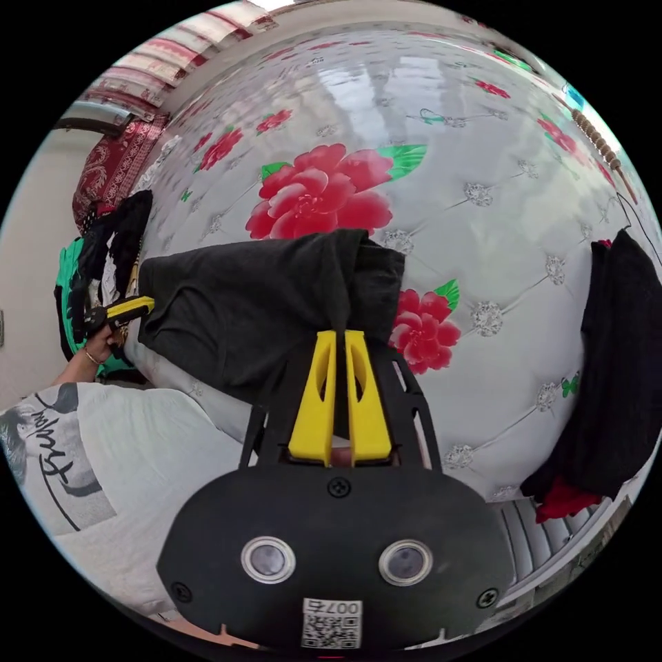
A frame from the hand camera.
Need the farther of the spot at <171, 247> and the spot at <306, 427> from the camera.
the spot at <171, 247>
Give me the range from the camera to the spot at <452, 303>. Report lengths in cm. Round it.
roughly 16 centimeters
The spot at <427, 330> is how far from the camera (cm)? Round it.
roughly 17 centimeters
